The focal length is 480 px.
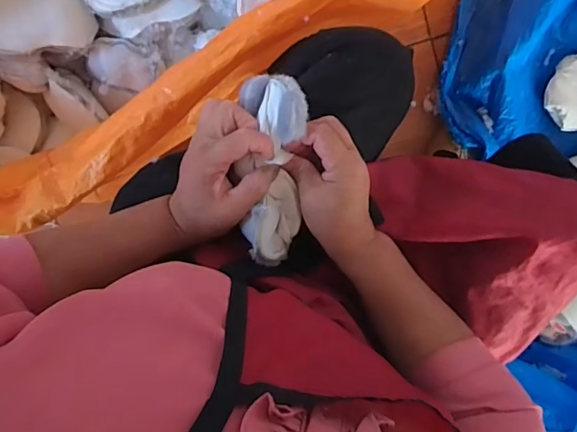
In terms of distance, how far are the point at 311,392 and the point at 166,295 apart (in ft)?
0.38

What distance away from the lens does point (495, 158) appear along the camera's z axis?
2.593 feet

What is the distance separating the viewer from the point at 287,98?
1.361 feet

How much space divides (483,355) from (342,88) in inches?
11.37

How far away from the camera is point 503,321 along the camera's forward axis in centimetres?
50.0

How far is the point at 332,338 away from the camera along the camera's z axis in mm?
342

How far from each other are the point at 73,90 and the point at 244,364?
0.67 meters

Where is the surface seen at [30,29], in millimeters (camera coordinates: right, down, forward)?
(-405, -293, 766)

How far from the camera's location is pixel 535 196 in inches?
19.64

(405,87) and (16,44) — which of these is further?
(16,44)

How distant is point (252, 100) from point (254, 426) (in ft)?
0.94

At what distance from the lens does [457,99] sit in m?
0.90

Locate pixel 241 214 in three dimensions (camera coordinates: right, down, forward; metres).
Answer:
(-0.040, -0.001, 0.422)

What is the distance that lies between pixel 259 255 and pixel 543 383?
0.76m

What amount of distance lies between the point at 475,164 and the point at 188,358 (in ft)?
1.35

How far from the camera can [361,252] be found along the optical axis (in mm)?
431

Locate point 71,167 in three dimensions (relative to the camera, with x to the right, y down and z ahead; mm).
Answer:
(-293, -66, 656)

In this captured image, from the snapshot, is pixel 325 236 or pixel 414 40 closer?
pixel 325 236

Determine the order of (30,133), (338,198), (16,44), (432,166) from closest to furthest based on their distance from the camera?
(338,198), (432,166), (16,44), (30,133)

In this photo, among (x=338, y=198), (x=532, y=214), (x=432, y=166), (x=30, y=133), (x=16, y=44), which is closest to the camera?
(x=338, y=198)

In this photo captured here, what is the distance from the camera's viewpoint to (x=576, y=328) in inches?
36.86

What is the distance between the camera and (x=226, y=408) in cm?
24.7

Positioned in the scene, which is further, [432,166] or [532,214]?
[432,166]
